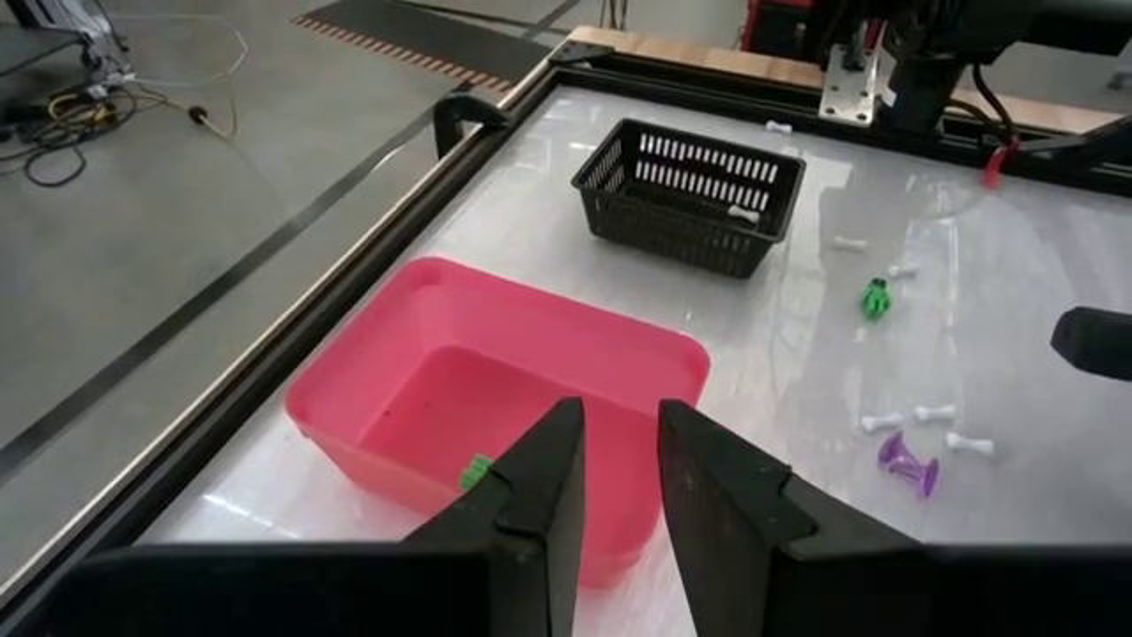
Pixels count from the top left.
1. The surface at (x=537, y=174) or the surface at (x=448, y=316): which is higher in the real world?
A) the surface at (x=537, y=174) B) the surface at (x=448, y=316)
B
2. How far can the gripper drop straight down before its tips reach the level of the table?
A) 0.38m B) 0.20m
B
